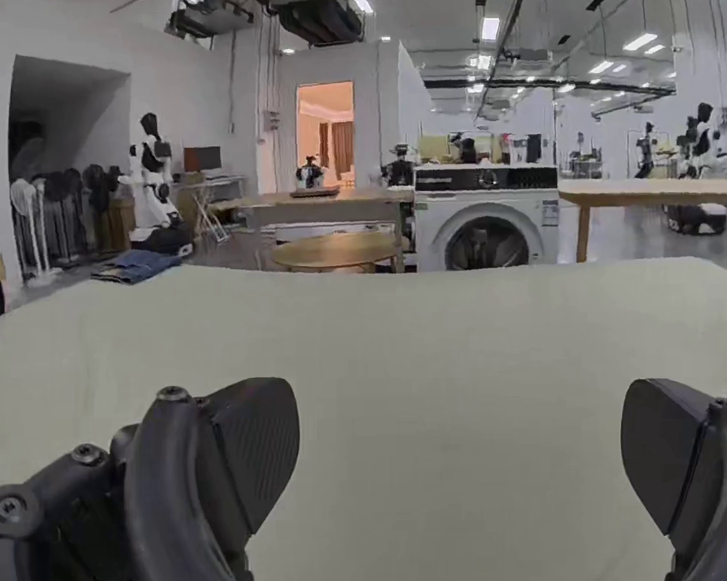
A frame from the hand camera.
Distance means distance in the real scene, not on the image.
Query: distance between the spot at (676, 186) and the spot at (405, 112)?
Result: approx 5.87 m
Query: distance between the spot at (446, 4) and the spot at (495, 500)?
Result: approx 8.98 m
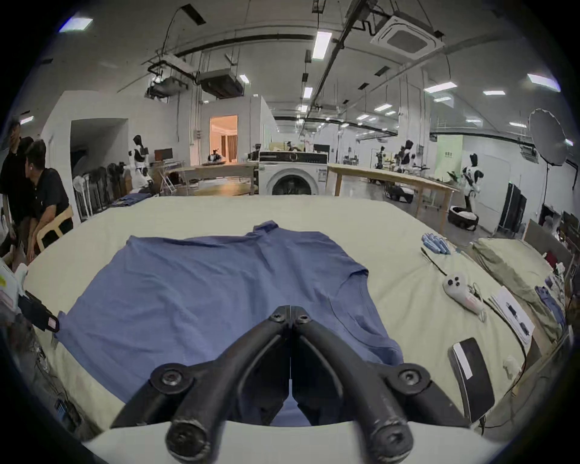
Query: distance between the spot at (233, 139) and the spot at (425, 136)?
Result: approx 7.31 m
Query: distance between the spot at (294, 110) and the spot at (202, 111)?
Result: approx 4.18 m
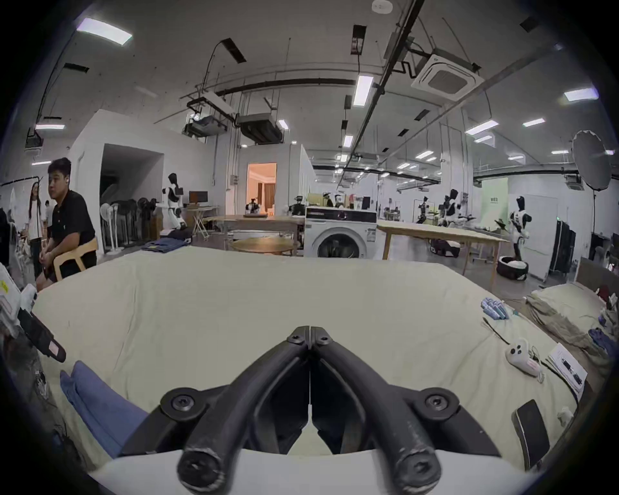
Query: distance between the spot at (155, 327) and the spot at (238, 260)?
Result: approx 0.61 m
Query: distance between the spot at (449, 214) and the spot at (159, 270)?
Result: approx 4.74 m
